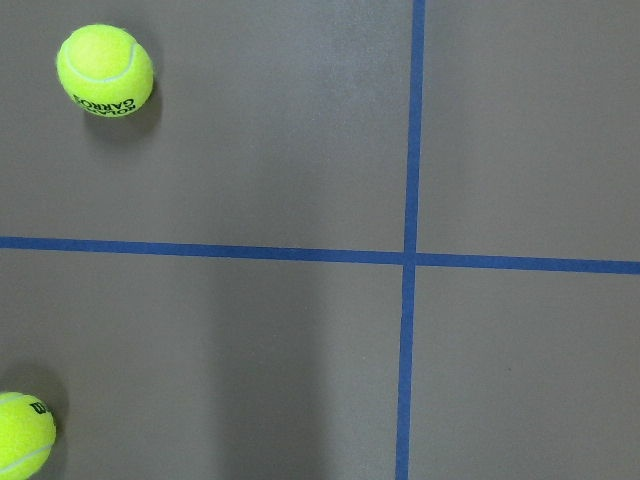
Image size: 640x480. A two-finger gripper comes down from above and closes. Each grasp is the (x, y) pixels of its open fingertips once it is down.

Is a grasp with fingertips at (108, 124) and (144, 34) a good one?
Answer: Yes

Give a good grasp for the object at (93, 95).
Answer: [[76, 120], [144, 30]]

